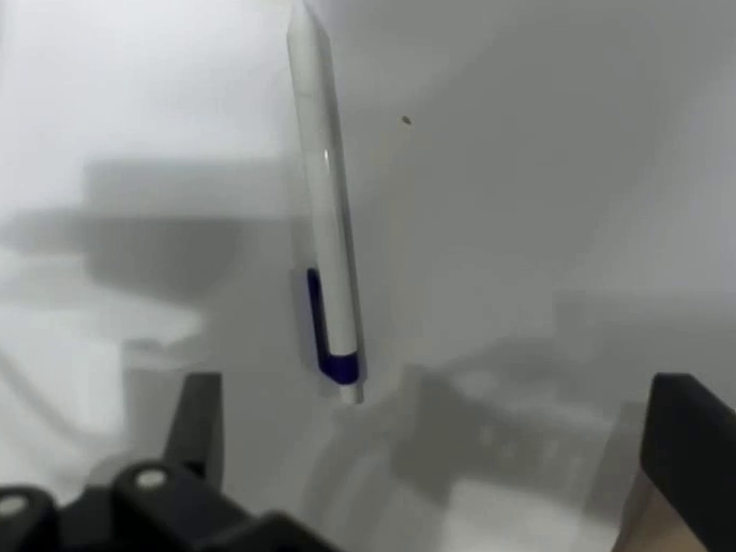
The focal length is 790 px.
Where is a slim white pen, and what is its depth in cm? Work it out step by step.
Position in the image: (326, 193)
Edges: (302, 3), (341, 400)
Span in the image = √((341 − 302)² + (400 − 3)²) = 399 px
Actual span ≈ 14.3 cm
Depth = focal length × actual span / span in the image = 790 × 14.3 / 399 = 28.3 cm
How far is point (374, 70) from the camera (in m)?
0.266
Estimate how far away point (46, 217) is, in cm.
27.4
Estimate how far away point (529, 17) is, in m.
0.264
